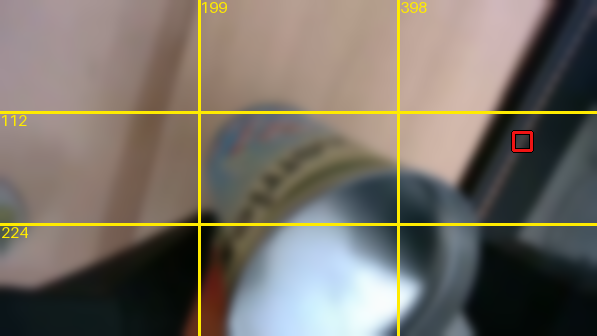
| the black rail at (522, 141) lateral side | Right. |
